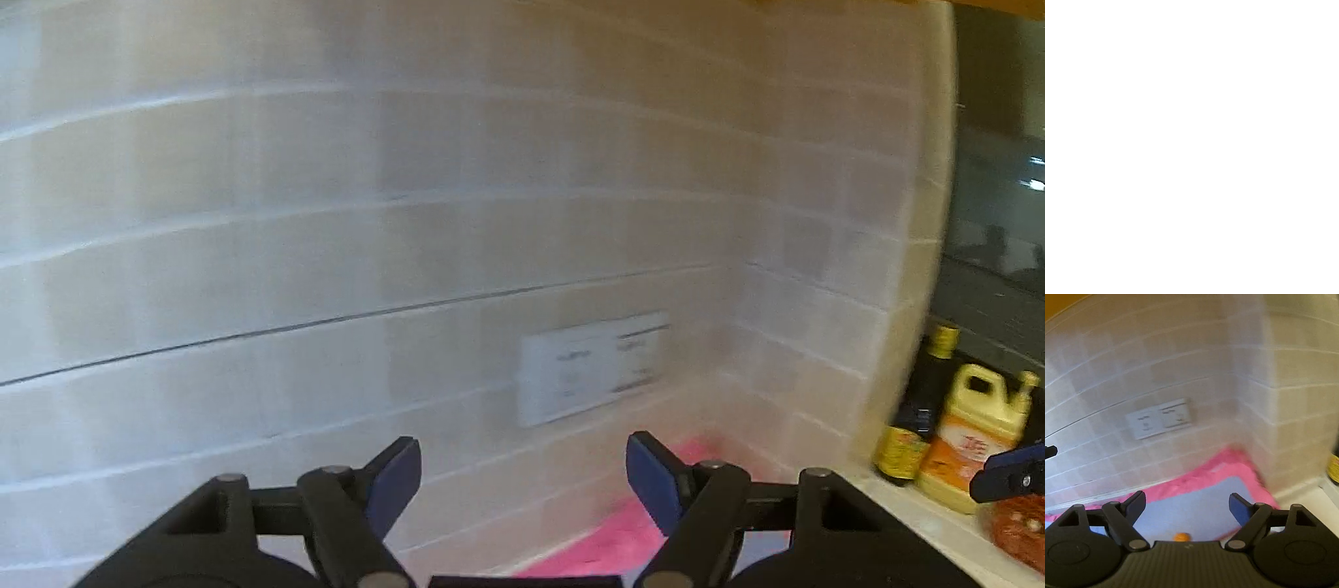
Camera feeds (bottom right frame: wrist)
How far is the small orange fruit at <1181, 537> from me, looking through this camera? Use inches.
15.1
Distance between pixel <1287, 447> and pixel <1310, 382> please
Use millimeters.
159
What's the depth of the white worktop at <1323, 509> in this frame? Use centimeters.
37.7
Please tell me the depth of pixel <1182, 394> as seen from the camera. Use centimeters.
45.3
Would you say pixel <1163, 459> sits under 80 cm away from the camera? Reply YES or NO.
YES
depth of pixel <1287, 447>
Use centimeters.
35.3
